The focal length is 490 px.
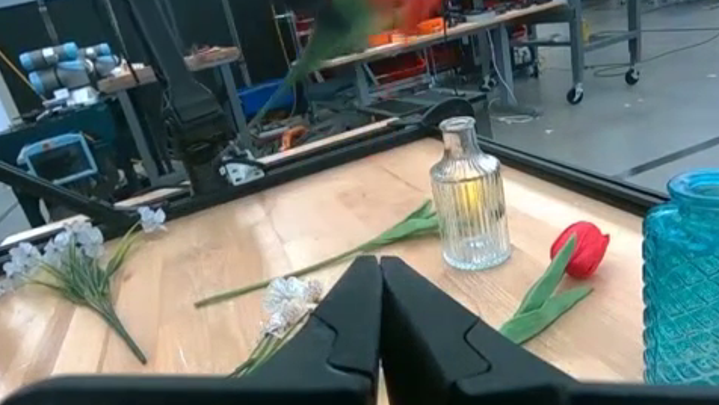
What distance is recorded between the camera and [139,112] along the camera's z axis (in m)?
2.679

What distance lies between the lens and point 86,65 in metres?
2.527

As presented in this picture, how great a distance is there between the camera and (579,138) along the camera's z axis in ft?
9.746

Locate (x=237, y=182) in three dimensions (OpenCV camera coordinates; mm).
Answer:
(-189, -32, 746)

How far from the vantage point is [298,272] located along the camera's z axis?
491 mm

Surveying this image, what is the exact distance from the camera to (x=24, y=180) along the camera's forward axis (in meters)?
0.642

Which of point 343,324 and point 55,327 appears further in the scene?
point 55,327

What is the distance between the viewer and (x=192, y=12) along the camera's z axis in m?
4.120

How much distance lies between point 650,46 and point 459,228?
15.748 feet

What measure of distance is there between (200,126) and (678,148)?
263.5 centimetres

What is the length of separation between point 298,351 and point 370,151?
2.431 feet

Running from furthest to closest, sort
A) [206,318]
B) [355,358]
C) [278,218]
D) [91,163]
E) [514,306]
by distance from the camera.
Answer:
[91,163] > [278,218] > [206,318] > [514,306] > [355,358]

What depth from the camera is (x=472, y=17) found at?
3.492m

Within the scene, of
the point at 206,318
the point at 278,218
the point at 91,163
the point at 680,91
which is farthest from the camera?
the point at 680,91

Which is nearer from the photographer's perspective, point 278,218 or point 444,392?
point 444,392

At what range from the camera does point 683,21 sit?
487.8 cm

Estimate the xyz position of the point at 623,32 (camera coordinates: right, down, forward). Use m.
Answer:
(2.104, -1.362, 3.953)

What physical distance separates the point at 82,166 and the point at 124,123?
35.1cm

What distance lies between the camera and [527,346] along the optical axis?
33.7cm

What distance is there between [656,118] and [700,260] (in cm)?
326.0

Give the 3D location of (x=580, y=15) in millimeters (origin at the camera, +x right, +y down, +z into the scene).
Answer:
(1567, -1327, 3494)

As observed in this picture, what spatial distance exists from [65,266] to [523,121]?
332.2 cm
